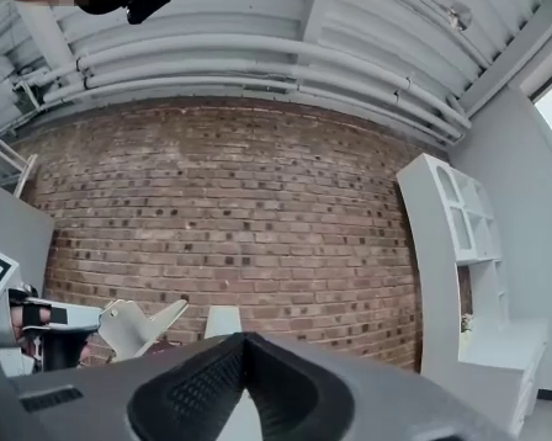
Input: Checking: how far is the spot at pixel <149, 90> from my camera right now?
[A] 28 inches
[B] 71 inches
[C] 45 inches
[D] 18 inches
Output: C
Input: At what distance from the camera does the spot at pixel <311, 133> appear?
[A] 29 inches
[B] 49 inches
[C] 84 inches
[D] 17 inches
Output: B
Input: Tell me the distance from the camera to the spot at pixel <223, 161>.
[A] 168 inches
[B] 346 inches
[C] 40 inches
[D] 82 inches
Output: C
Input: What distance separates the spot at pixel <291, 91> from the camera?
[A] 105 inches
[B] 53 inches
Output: B
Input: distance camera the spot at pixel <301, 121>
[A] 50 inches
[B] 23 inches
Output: A
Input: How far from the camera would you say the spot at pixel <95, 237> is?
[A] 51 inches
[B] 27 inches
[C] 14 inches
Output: B
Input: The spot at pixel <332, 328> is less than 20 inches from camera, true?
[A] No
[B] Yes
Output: A
